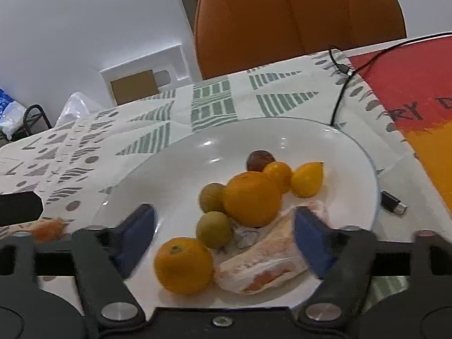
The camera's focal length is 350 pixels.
- Hauling the orange at <182, 263> over to the small yellow fruit at <306, 181>, which side of the orange at <182, 263> is the leading side, right or left?
- right
- If I pad the canvas so the small yellow fruit at <306, 181> ends up centred, which side needs no padding, left or right?
- left
- Which of the orange at <182, 263> or the small yellow fruit at <306, 181> has the larger y coordinate if y increases upward in the image?
- the small yellow fruit
